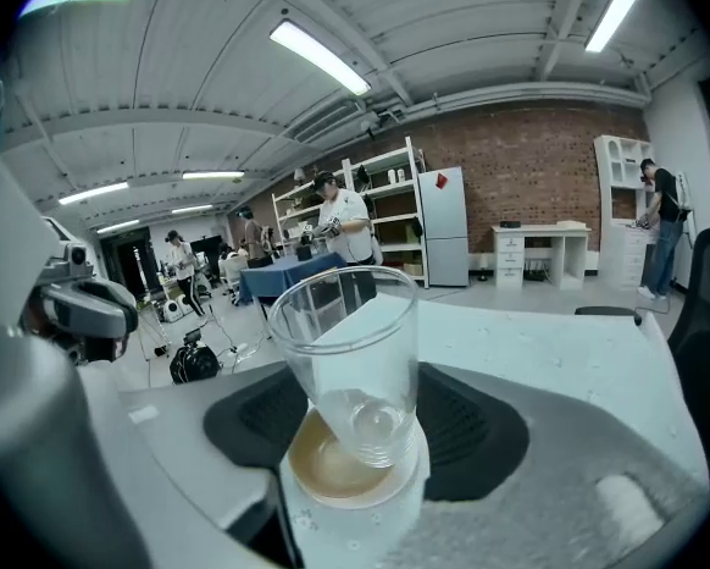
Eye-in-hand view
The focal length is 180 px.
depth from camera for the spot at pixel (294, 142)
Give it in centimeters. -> ~258.9cm
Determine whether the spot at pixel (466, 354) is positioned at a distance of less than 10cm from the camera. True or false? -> false
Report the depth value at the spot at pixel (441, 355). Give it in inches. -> ~12.2in
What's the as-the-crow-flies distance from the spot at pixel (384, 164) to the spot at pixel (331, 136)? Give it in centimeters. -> ~114.2cm
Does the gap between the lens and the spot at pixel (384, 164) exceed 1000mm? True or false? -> true
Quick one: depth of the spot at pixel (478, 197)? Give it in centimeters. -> ~211.7cm
